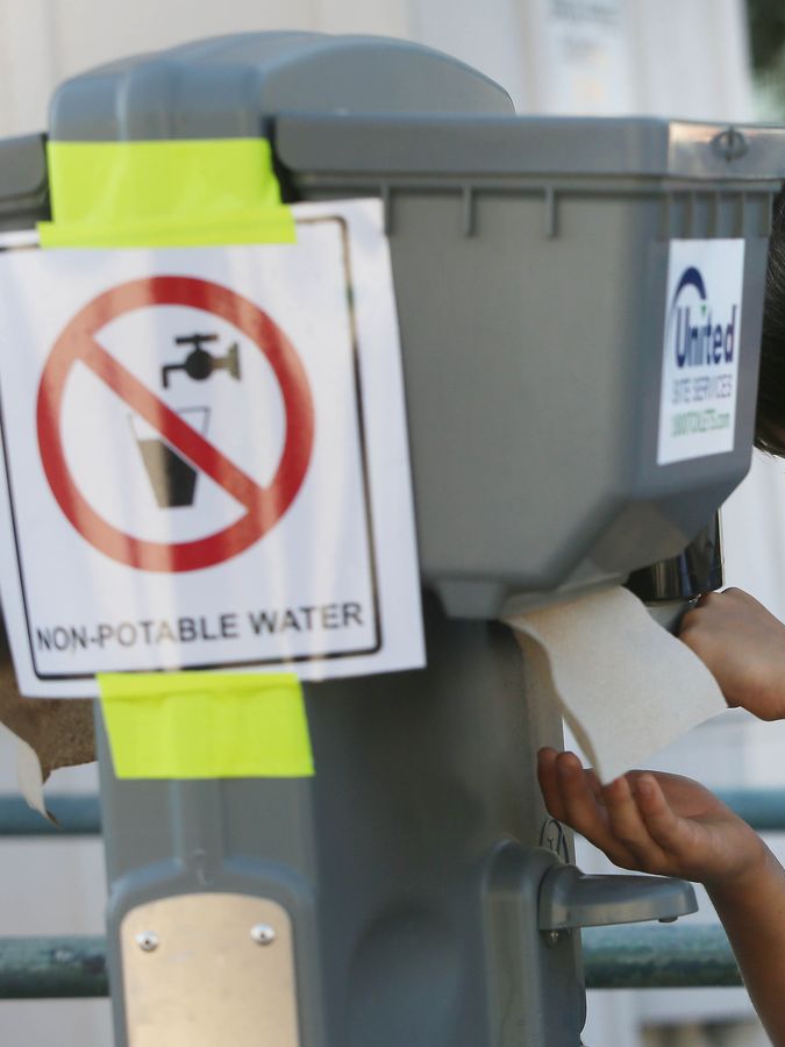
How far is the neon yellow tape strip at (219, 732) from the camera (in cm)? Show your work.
Endpoints: (105, 725), (308, 725)
Real span ≈ 10.1 cm
Span in the image = 308 - 105 = 203 px
Focal length ≈ 10900 px
Depth = focal length · real span / span in the image = 10900 · 10.1 / 203 = 542.3 cm
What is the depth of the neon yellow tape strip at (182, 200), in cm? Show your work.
Endpoints: (37, 227), (294, 222)
Real span ≈ 12.8 cm
Span in the image = √((294 - 37)² + (227 - 222)²) = 257 px
Depth = focal length · real span / span in the image = 10900 · 12.8 / 257 = 542.9 cm
